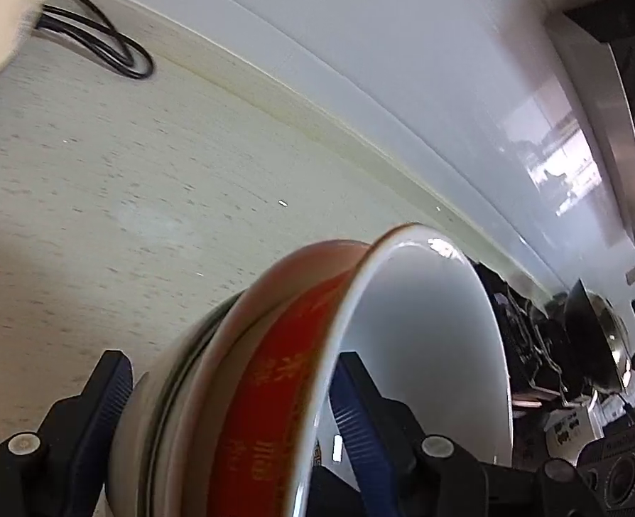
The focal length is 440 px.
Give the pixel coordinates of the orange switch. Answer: not in the image
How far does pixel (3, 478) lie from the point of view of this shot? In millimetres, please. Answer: 57
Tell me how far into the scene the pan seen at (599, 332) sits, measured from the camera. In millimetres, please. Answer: 711
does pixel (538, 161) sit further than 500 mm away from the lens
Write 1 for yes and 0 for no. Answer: 1
